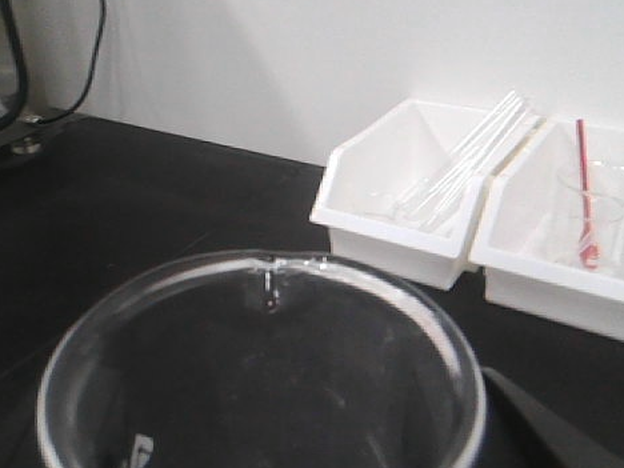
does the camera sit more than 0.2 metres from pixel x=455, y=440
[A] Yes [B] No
B
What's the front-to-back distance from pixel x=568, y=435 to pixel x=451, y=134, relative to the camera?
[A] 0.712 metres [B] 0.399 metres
A
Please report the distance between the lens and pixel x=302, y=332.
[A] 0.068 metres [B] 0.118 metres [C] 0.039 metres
B
